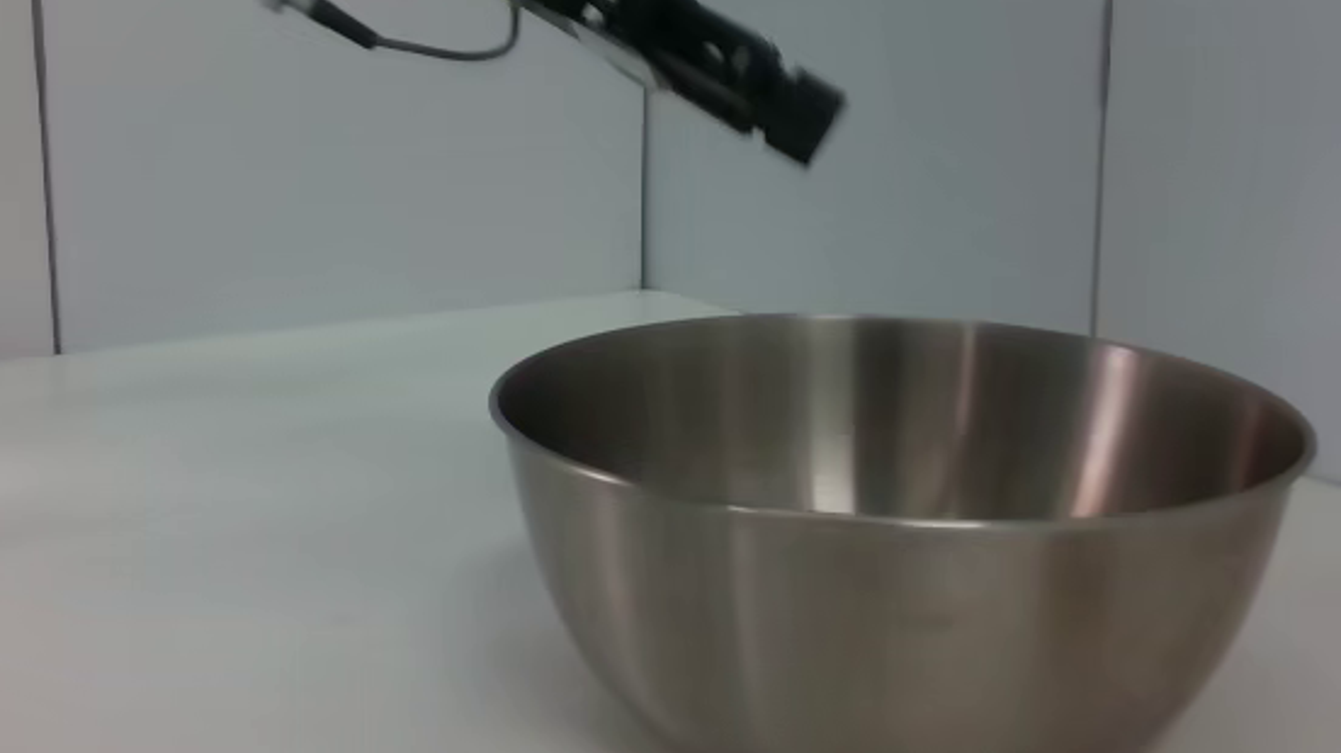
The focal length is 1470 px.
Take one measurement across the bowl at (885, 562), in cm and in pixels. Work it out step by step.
Physical span: about 17.7 cm
Edge pixels: (536, 551), (1262, 571)
Span in the image = sqrt((1262 - 536)^2 + (571 - 551)^2) = 726 px
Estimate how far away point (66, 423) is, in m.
0.721
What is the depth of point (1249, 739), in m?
0.409
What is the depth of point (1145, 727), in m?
0.358
